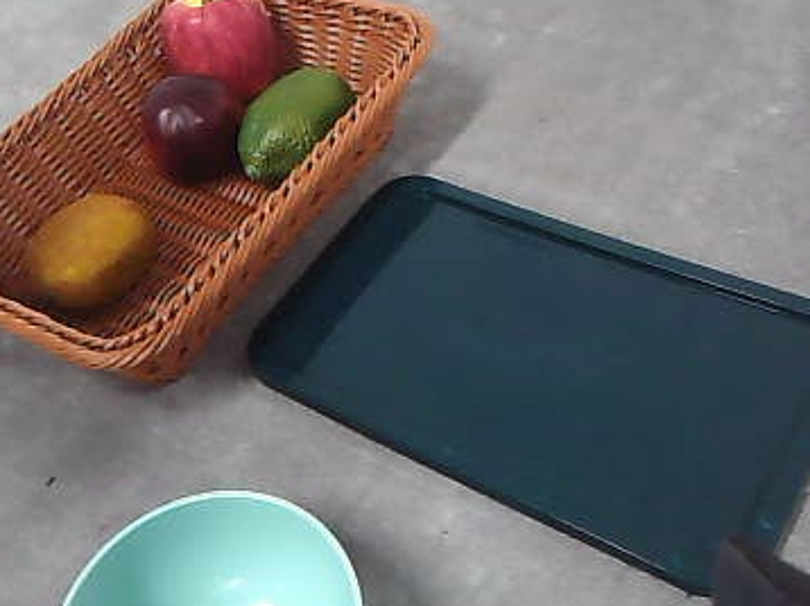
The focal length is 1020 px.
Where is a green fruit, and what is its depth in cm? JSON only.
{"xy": [304, 105], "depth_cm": 56.4}
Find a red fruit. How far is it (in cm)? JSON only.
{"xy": [218, 32], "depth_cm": 60.4}
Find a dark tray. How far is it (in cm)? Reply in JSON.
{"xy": [645, 399], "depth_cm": 47.1}
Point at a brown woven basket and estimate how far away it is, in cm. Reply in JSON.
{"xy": [78, 141], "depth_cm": 61.6}
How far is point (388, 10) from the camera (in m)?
0.597
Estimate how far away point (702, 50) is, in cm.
62.7
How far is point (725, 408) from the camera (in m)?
0.461
